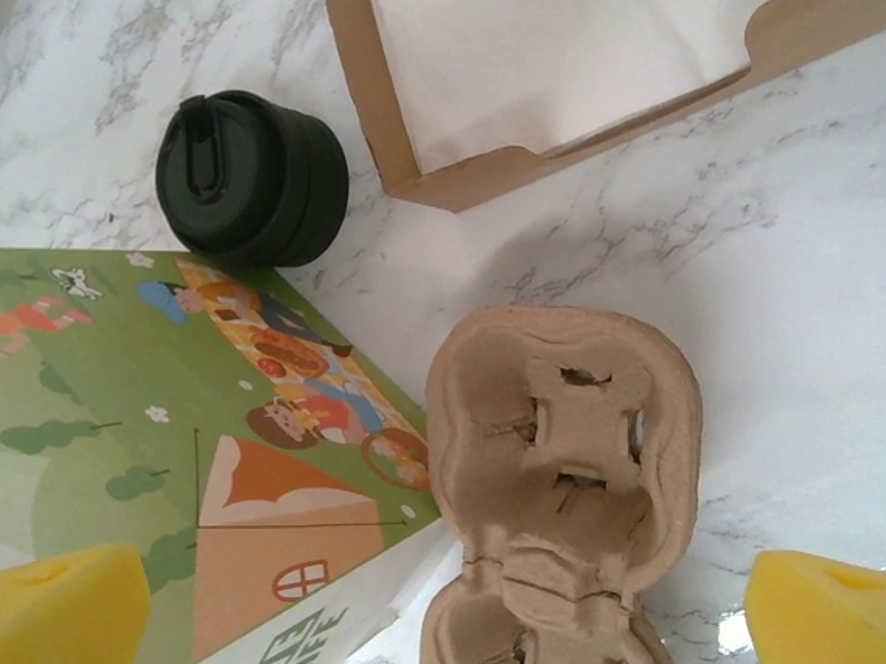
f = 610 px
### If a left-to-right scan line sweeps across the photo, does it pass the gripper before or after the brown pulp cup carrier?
before

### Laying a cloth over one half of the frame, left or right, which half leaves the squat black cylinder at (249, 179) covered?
left

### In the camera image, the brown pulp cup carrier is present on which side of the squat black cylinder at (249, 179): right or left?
right

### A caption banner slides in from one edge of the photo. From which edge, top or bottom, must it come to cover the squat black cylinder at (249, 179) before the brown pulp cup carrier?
top

